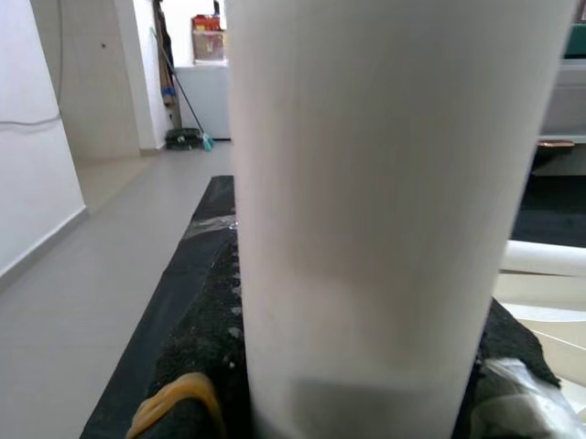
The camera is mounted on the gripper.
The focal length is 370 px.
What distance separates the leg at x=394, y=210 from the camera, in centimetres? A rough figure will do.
5 centimetres

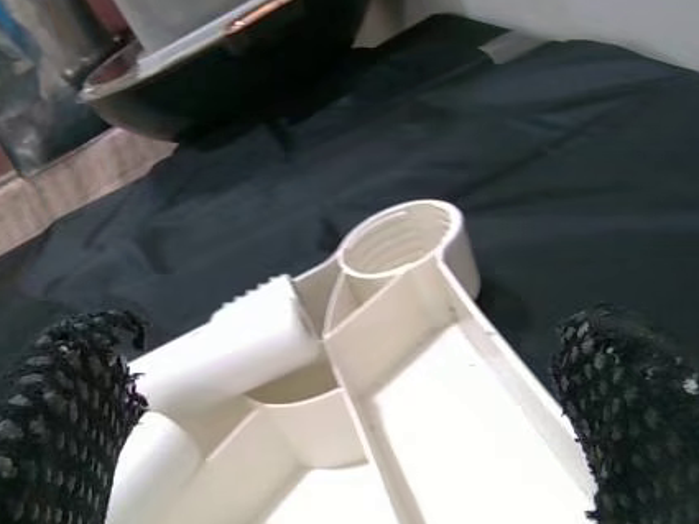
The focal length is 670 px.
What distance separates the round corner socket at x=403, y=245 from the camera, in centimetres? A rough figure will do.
28 centimetres

